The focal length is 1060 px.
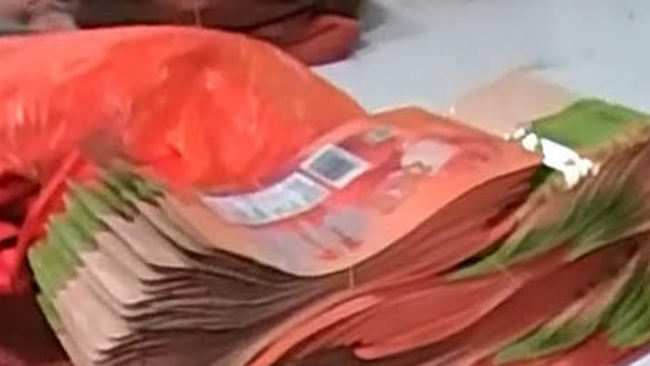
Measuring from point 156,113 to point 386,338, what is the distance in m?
0.25

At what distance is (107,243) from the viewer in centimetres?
54.1

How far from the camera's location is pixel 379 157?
614 millimetres

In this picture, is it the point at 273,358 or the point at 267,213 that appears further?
the point at 267,213

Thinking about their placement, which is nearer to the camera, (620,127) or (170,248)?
(170,248)

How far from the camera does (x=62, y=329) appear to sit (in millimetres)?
562

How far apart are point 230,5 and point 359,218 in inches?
19.78

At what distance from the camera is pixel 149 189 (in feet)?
1.84

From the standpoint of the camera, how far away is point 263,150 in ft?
2.26

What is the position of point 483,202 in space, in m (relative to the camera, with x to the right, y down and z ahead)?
(0.083, 0.010, 0.556)

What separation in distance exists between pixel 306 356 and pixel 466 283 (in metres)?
0.09

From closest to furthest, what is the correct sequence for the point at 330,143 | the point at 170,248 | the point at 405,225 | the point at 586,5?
the point at 170,248 < the point at 405,225 < the point at 330,143 < the point at 586,5

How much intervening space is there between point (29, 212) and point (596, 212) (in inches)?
12.60

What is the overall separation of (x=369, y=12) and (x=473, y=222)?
1.835 ft

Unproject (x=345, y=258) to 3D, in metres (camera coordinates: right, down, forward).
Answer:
(0.010, 0.038, 0.546)

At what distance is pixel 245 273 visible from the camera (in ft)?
1.68

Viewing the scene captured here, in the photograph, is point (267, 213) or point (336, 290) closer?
point (336, 290)

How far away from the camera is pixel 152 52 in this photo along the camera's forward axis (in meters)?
0.70

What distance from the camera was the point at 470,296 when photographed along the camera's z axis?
55.4 centimetres

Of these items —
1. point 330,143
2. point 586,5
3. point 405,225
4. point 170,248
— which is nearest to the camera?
point 170,248

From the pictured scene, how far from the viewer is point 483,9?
1013 millimetres

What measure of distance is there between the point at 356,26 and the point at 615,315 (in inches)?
20.09

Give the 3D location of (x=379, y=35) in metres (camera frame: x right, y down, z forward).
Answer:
(0.053, -0.143, 1.030)
